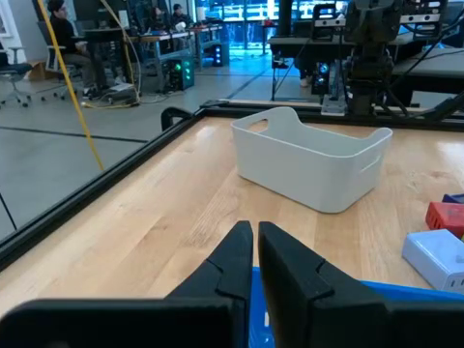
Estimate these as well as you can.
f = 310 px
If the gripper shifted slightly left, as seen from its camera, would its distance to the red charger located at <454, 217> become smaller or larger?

Larger

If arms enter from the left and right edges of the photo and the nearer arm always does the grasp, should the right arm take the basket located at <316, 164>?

Yes

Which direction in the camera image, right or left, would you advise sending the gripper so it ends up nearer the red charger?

Right

